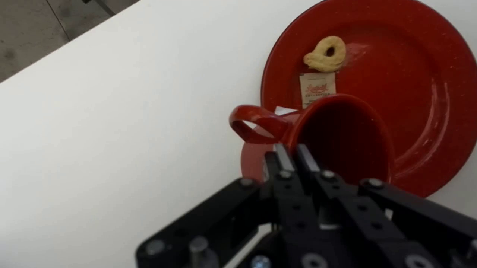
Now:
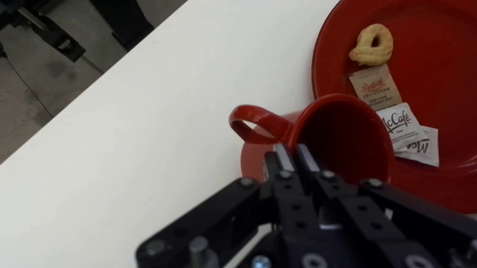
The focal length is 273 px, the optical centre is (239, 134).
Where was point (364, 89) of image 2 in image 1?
[308, 89]
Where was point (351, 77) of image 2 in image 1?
[301, 77]
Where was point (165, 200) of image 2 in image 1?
[129, 135]
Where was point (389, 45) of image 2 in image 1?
[341, 57]
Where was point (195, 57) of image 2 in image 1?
[179, 27]
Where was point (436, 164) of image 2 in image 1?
hidden
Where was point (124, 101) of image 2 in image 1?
[115, 49]
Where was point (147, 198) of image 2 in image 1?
[116, 130]
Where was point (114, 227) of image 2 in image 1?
[87, 145]
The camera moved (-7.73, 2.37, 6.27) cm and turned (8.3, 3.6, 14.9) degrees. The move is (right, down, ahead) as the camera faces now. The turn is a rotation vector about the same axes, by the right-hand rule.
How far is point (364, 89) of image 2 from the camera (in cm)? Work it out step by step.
In image 1: (308, 89)
Lens distortion: small
Without the rotation = (308, 89) rotated by (-8.3, -3.6, -14.9) degrees = (281, 115)
Shift in x = 281 - 364 = -83 px
Pixels from centre = 281 - 239 = 42 px
Depth = (focal length × move right - pixels from centre × move ahead) / shift = (273 × (-7.73) - 42 × 6.27) / (-83) = (-2110.29 - 263.34) / (-83) = -2373.63 / (-83) = 28.6 cm
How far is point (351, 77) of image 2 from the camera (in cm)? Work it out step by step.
In image 1: (301, 77)
Lens distortion: small
Without the rotation = (301, 77) rotated by (-8.3, -3.6, -14.9) degrees = (271, 106)
Shift in x = 271 - 351 = -80 px
Pixels from centre = 271 - 239 = 32 px
Depth = (focal length × move right - pixels from centre × move ahead) / shift = (273 × (-7.73) - 32 × 6.27) / (-80) = (-2110.29 - 200.64) / (-80) = -2310.93 / (-80) = 28.9 cm
